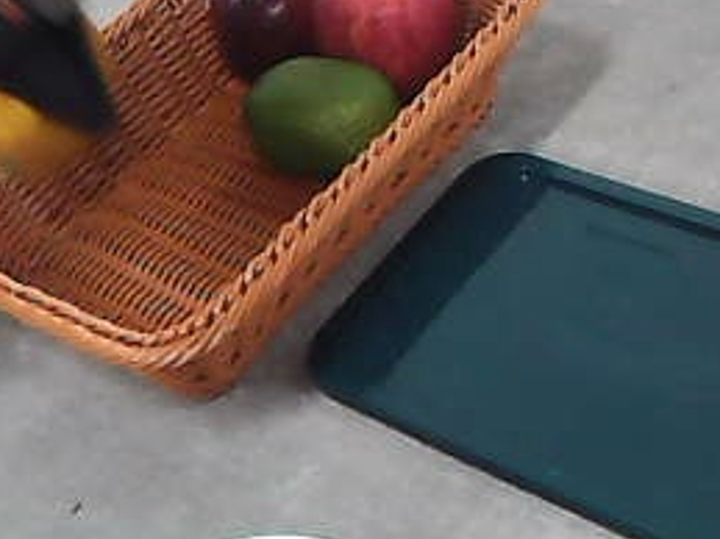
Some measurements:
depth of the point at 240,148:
638 millimeters
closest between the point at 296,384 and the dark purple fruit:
the point at 296,384
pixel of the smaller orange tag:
not in frame
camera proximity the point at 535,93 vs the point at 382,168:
the point at 382,168
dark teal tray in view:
yep
